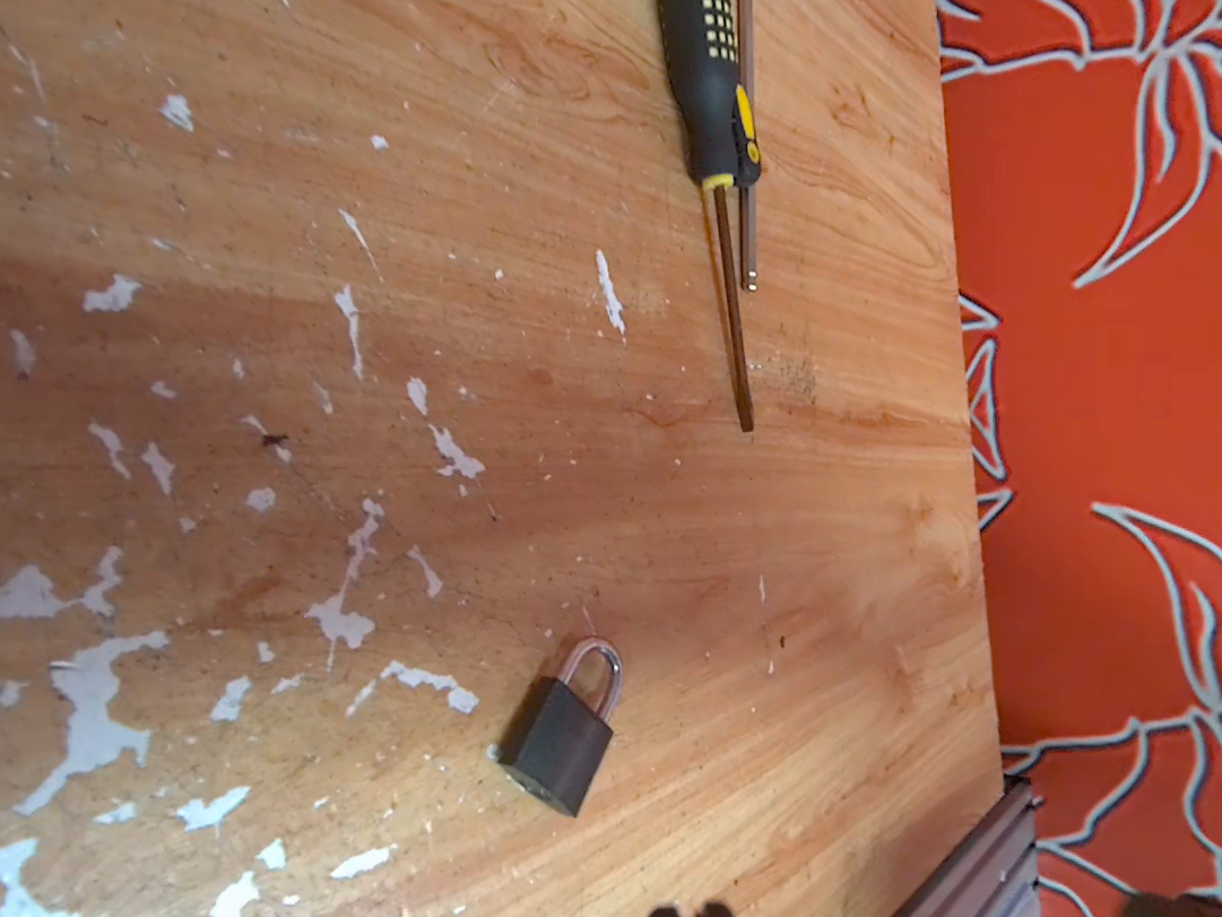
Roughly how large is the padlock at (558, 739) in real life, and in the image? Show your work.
Actual size ≈ 5.3 cm
Opposite edges: (534, 795), (603, 640)
Apparent size = √((603 - 534)² + (795 - 640)²) = 170 px
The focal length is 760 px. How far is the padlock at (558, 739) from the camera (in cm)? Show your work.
Distance = focal length · actual size / apparent size = 760 · 5.3 / 170 = 23.7 cm
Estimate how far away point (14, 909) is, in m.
0.15
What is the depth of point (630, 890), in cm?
27.0
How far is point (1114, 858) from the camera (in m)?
0.60
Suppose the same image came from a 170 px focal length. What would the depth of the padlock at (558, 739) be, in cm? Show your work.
Distance = focal length · actual size / apparent size = 170 · 5.3 / 170 = 5.3 cm
